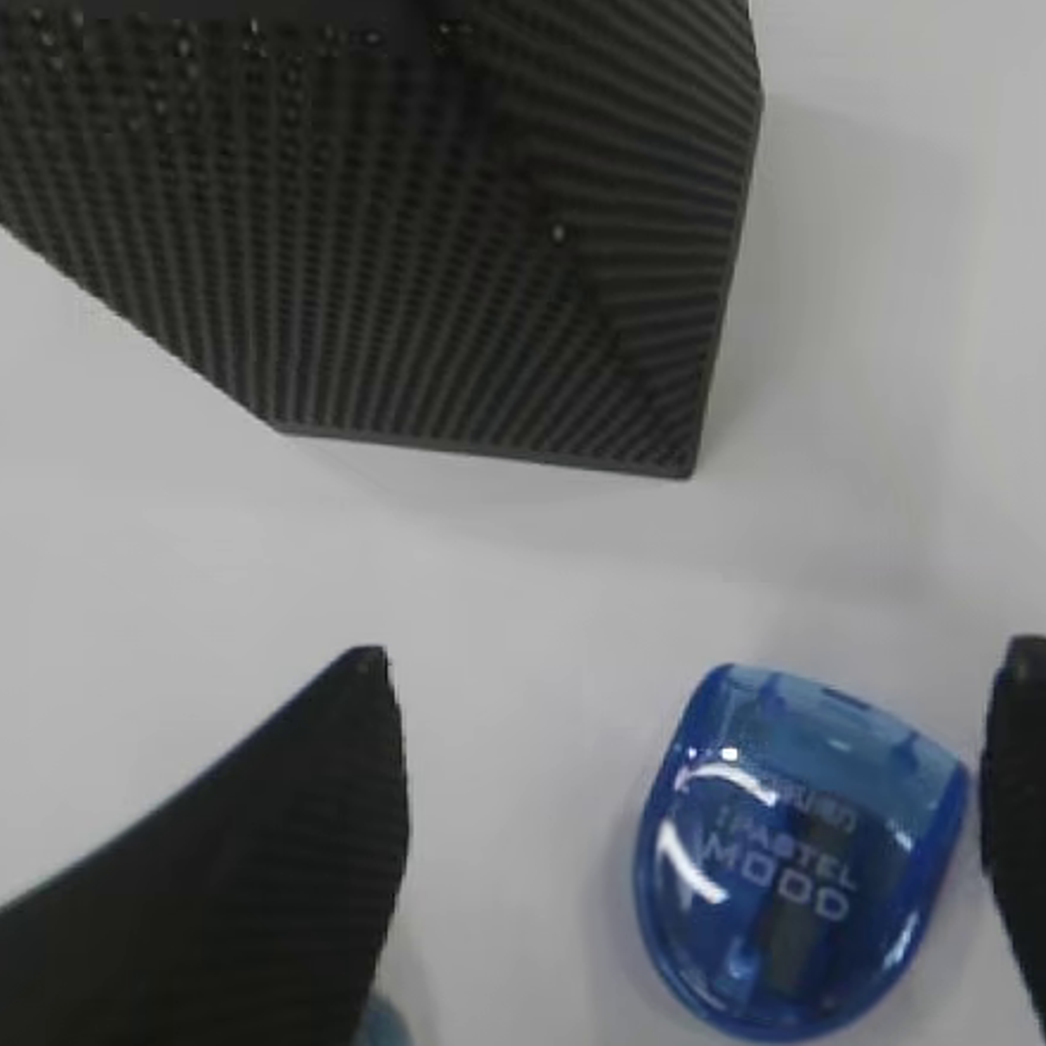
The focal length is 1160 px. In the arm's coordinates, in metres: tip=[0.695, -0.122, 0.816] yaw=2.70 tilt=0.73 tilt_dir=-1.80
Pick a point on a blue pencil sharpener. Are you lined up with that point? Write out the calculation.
Blue pencil sharpener: at (804, 880)
Spot straight below the gripper: (724, 694)
Error right in the picture ≈ 0.009 m
Error up in the picture ≈ -0.022 m
Picture right, in the arm's axes = (cos(yaw), sin(yaw)) = (cos(2.70), sin(2.70)) = (-0.904, 0.427)
Picture up, in the arm's axes = (-sin(yaw), cos(yaw)) = (-0.427, -0.904)
Move = error right × picture right + error up × picture up = 0.009 × (-0.904, 0.427) + (-0.022) × (-0.427, -0.904) = (0.001, 0.024) m
Target = tip + move = (0.695, -0.122) + (0.001, 0.024) = (0.696, -0.098) m
Length of the move = √(0.001² + 0.024²) = 0.024 m
Lined up (within 0.02 m)? 0.024 ≥ 0.02, so no
